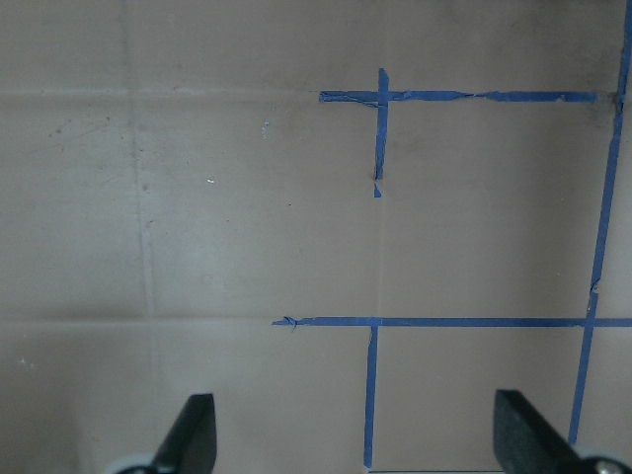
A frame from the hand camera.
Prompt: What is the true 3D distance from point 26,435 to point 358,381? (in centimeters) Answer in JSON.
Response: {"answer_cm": 40.1}

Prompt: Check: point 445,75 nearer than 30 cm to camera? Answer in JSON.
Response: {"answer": false}

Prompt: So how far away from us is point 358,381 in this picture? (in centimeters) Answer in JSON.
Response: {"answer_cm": 52.4}

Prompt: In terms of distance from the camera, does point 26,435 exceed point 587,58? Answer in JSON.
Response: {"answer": true}

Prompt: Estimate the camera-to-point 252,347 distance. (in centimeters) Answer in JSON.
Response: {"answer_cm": 51.6}

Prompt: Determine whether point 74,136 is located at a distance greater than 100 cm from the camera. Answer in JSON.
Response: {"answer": false}

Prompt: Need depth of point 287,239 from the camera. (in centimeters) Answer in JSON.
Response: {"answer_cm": 48.9}

